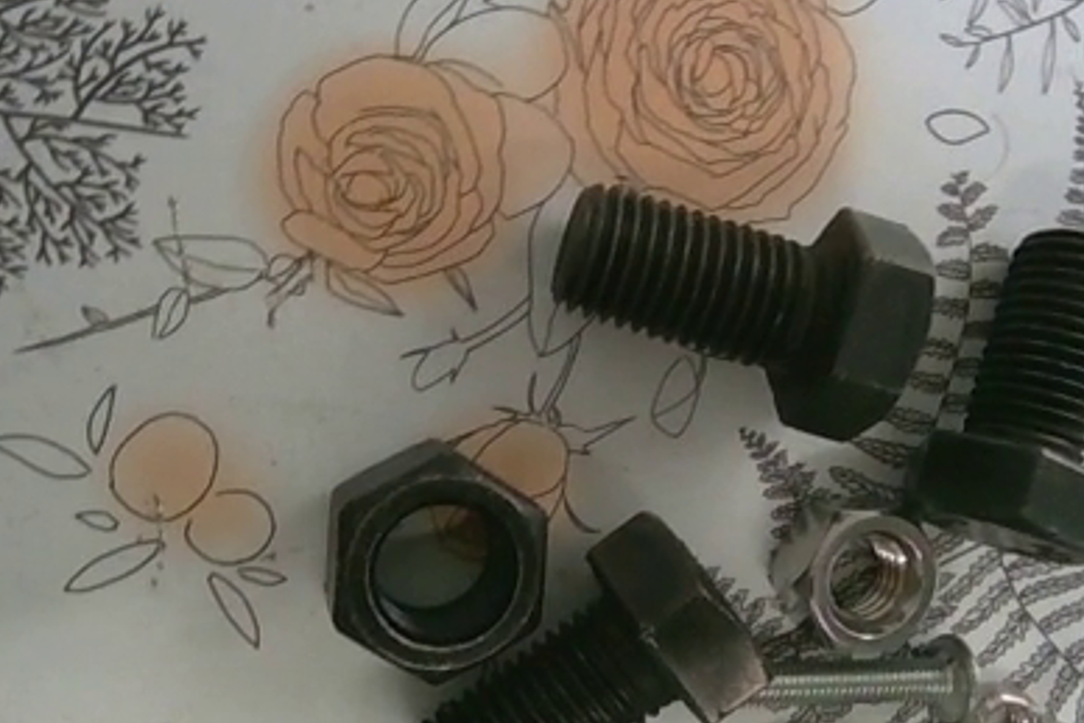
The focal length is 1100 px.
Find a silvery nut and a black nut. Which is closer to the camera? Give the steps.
Silvery nut: at (859, 573), depth ≈ 14.6 cm
Black nut: at (448, 637), depth ≈ 12.3 cm
Compare the depths: 12.3 < 14.6
Closer: black nut
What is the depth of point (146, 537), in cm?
12.5
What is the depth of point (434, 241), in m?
0.130
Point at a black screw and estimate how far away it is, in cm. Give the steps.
Location: (833, 314)
Edges: (565, 231), (917, 349)
Apparent size = √((917 − 565)² + (349 − 231)²) = 371 px
Actual size ≈ 4.1 cm
Distance from the camera = focal length × actual size ÷ apparent size = 1100 × 4.1 ÷ 371 = 12.2 cm
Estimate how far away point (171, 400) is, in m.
0.124
